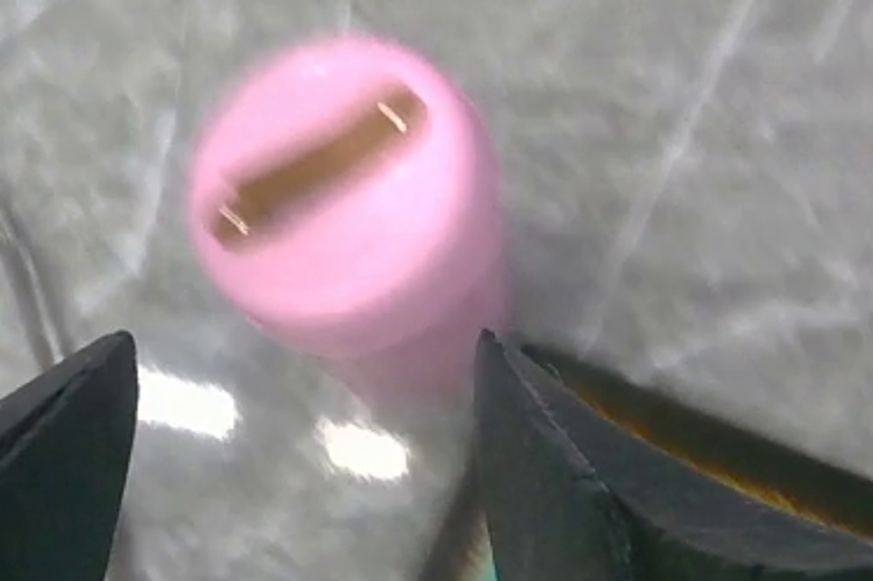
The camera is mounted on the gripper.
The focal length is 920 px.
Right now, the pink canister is 0.16 m from the gripper tips.
